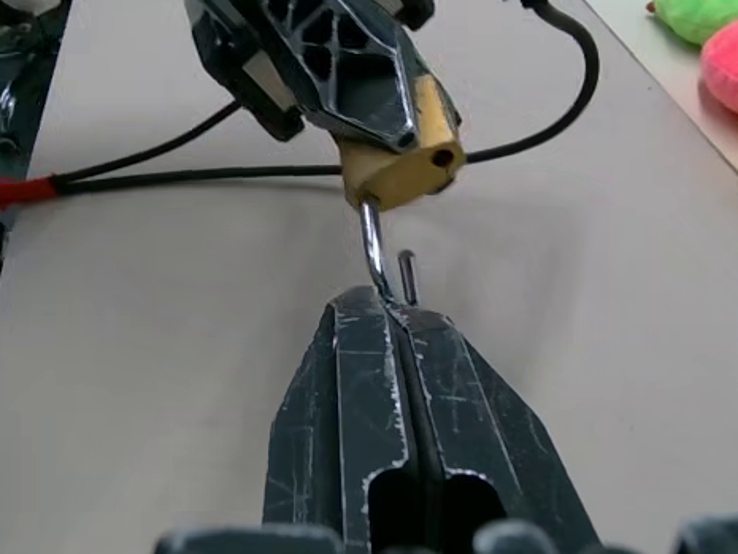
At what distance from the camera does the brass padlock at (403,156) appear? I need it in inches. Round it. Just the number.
5

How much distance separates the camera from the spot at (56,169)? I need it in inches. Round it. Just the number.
13

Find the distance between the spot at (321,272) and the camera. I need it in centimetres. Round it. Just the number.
29

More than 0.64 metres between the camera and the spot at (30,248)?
no

